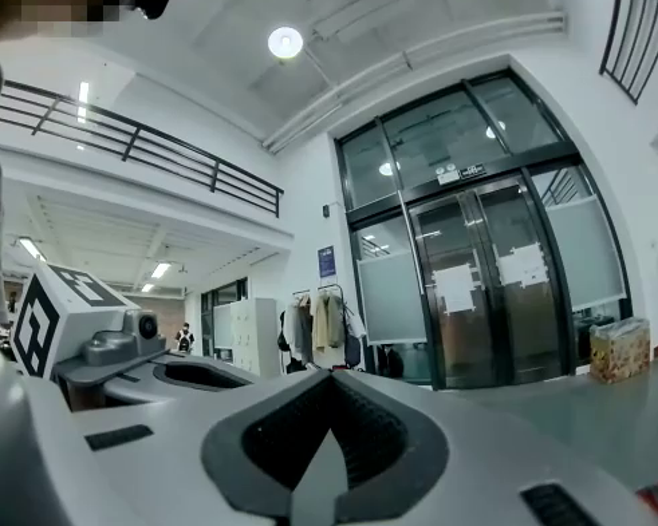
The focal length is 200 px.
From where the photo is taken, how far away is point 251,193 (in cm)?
328.9

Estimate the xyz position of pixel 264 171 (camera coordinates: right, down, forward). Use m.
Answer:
(-1.285, -1.831, 3.820)

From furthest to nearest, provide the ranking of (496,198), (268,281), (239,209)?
(268,281), (239,209), (496,198)

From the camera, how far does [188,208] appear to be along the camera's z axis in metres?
2.178

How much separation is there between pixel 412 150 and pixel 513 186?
1670 mm

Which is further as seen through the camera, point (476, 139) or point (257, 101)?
point (257, 101)

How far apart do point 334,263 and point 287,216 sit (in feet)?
4.818

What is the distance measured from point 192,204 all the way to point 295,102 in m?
2.866

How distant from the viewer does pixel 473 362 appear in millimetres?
1985

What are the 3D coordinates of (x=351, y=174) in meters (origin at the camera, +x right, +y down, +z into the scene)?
(0.421, -1.658, 3.643)

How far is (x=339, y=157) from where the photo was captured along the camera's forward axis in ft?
12.202

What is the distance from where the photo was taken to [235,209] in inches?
107.18

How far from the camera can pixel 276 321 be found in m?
3.425

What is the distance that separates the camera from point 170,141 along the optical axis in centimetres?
217.9

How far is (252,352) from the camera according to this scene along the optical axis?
10.052 ft

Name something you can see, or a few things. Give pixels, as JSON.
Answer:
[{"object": "glass doors", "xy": [484, 288]}]

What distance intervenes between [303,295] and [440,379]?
2.184m

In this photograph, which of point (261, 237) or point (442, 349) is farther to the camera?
point (261, 237)
